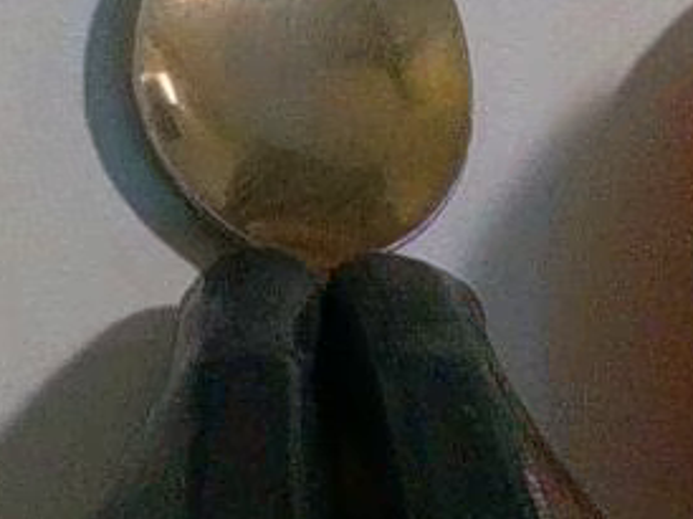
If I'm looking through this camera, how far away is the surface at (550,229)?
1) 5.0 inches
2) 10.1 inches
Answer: 1) 5.0 inches
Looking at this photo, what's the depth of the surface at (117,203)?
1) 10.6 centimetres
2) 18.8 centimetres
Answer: 1) 10.6 centimetres
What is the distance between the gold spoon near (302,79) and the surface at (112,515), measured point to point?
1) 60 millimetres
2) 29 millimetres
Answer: 1) 60 millimetres
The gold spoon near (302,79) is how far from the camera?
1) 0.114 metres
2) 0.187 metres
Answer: 1) 0.114 metres
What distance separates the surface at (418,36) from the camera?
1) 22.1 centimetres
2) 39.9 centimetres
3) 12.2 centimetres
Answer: 3) 12.2 centimetres
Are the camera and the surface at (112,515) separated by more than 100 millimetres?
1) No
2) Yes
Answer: 1) No
